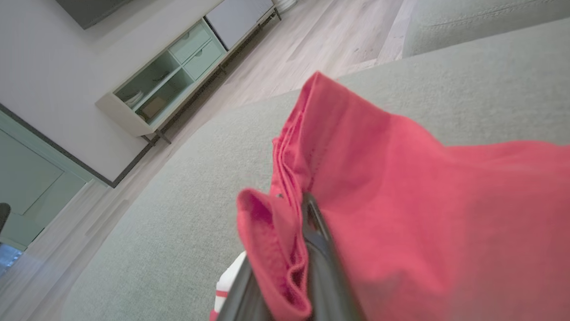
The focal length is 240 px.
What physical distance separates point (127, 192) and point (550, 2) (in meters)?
2.01

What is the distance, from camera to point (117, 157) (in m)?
1.88

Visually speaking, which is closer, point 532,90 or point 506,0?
point 532,90

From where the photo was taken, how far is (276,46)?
2152mm

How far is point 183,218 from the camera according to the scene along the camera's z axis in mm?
285

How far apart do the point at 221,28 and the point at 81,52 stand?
1.06 metres

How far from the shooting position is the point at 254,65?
2.08m

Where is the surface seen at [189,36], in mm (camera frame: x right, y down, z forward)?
(-754, -982, 2002)

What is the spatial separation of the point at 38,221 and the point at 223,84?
78.41 inches

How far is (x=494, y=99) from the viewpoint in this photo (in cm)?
16.6

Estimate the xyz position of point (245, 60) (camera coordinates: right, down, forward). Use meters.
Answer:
(-0.372, -0.946, 2.384)

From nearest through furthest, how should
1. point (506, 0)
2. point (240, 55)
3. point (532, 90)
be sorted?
1. point (532, 90)
2. point (506, 0)
3. point (240, 55)

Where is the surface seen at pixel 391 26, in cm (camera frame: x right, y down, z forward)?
(53.3, -66.6, 123.4)

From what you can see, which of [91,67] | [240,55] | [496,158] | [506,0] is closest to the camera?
[496,158]

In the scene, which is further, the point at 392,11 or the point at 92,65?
the point at 92,65

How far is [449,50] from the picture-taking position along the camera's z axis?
254mm

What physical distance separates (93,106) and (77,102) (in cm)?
9.0

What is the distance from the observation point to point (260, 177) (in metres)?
0.25

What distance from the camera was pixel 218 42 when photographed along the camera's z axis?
2.19 metres

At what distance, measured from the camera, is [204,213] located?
26.6cm

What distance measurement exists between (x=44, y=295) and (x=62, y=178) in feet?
3.77

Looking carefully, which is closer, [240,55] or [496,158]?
[496,158]

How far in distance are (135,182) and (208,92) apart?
1.04m
